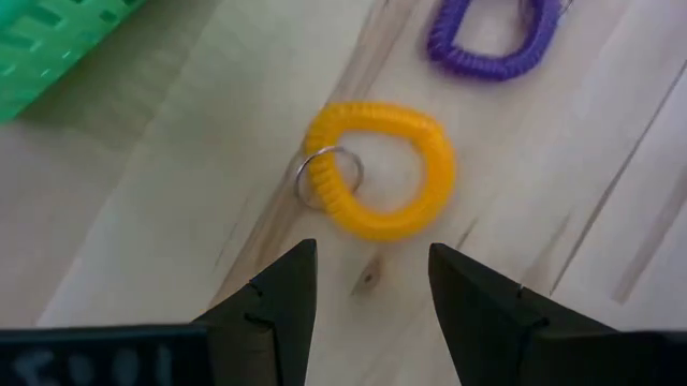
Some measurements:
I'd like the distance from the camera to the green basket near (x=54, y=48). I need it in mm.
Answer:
78 millimeters or so.
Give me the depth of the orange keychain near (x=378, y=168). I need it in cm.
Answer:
It's about 12.8 centimeters away.
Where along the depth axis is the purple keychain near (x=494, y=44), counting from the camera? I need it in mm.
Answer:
I'd say 131 millimeters.
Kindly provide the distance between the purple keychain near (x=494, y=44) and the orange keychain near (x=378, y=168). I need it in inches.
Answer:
I'd say 2.6 inches.
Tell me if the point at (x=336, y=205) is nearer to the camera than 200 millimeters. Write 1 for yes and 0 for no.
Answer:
1
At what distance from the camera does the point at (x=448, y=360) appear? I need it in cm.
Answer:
Depth: 15.0 centimeters.
